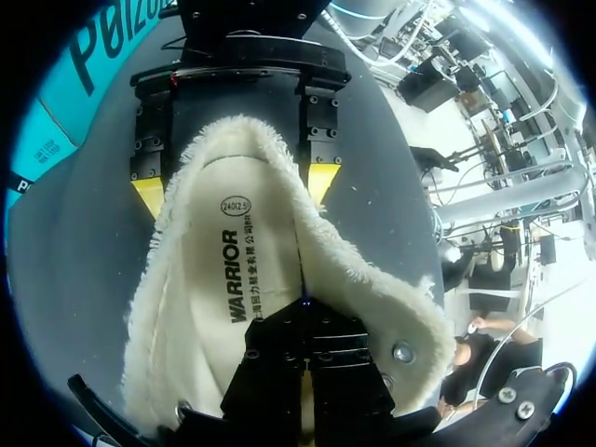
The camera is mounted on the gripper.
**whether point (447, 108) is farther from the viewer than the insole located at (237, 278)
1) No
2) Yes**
2

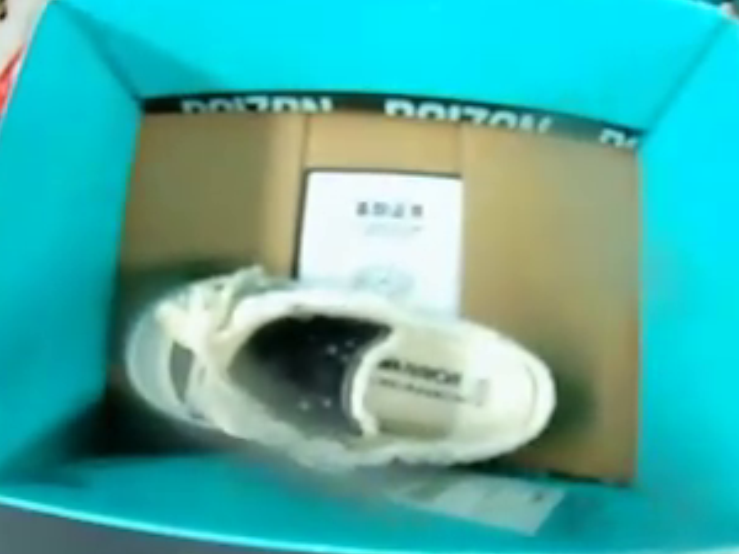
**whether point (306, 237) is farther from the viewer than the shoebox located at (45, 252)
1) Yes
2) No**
1

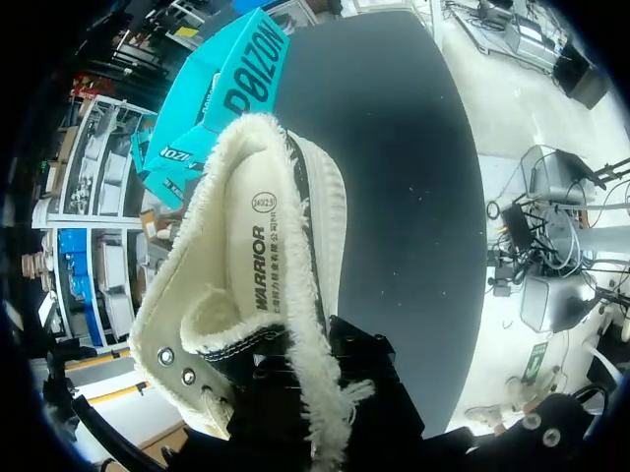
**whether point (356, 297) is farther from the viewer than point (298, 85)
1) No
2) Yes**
1

